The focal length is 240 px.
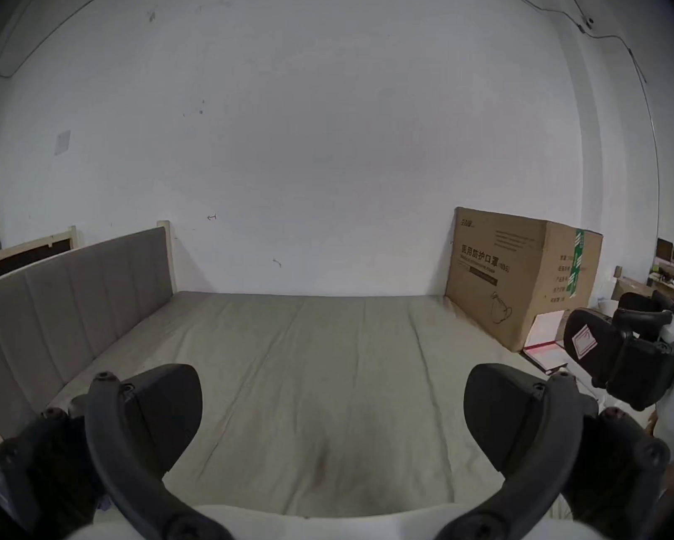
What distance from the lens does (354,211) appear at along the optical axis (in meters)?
1.10

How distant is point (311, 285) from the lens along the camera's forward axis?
3.887 ft

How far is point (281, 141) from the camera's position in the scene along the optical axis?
3.166ft

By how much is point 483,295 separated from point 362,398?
72.7 cm

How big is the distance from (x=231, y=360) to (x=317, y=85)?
3.916 ft

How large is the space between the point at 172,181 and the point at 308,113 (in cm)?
75.8

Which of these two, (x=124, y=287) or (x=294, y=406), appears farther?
(x=124, y=287)

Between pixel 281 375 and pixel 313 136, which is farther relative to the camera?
pixel 313 136

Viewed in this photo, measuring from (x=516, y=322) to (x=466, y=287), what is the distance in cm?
36.8

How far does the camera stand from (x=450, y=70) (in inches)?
34.94

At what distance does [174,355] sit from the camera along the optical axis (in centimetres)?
61.2

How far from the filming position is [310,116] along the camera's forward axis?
37.02 inches

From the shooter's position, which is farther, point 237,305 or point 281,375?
point 237,305

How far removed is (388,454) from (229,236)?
1.07m

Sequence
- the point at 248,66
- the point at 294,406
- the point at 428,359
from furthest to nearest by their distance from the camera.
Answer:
the point at 248,66
the point at 428,359
the point at 294,406

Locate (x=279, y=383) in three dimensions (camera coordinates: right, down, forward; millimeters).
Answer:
(-152, 305, 579)

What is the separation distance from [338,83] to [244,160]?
23.12 inches

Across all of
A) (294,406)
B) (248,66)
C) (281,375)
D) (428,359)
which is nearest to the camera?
(294,406)

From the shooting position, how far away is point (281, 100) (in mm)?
902

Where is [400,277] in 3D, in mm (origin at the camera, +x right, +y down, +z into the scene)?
(330, 41, 1219)

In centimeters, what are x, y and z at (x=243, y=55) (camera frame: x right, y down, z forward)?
(-46.4, -106.0, 79.7)

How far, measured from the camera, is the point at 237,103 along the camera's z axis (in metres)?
0.88

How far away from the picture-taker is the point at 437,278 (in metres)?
1.24
